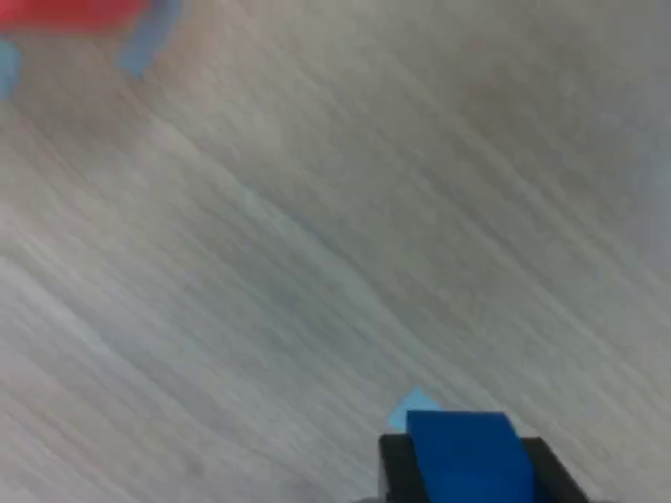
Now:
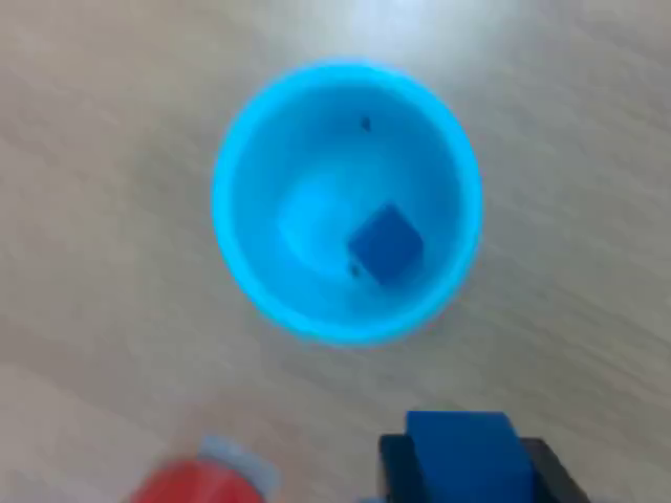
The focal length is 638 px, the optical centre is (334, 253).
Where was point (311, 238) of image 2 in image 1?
out of view
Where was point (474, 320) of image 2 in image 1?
out of view
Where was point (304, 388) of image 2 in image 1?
out of view
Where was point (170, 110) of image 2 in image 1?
out of view
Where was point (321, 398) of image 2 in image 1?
out of view
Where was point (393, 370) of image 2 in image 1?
out of view
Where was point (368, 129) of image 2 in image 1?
out of view
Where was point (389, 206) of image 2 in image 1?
out of view
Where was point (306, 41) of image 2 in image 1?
out of view
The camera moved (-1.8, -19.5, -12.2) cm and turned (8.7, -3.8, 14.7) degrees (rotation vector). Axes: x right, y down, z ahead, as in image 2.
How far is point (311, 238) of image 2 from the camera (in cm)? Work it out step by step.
Match in image 1: out of view, so can't triangulate
Depth by eye ~ 30.7 cm
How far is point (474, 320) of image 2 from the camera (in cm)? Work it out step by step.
Match in image 1: out of view, so can't triangulate
Depth by eye ~ 30.7 cm
